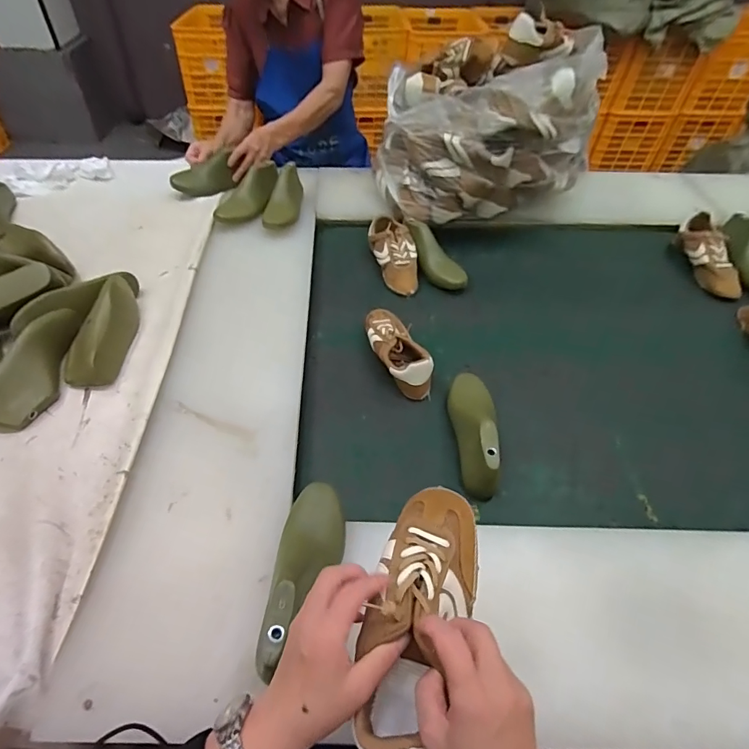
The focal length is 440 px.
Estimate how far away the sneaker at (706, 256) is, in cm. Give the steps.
Edge pixels: (694, 214), (736, 301)
Actual size across the line of sight ≈ 21.9 cm
Size in the image = √((736 − 694)² + (301 − 214)²) = 97 px
Distance = focal length × actual size / size in the image = 440 × 21.9 / 97 = 99.3 cm
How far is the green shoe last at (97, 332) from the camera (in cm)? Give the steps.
Edge pixels: (127, 275), (77, 388)
Actual size across the line of sight ≈ 21.7 cm
Size in the image = √((127 − 77)² + (388 − 275)²) = 124 px
Distance = focal length × actual size / size in the image = 440 × 21.7 / 124 = 77.0 cm
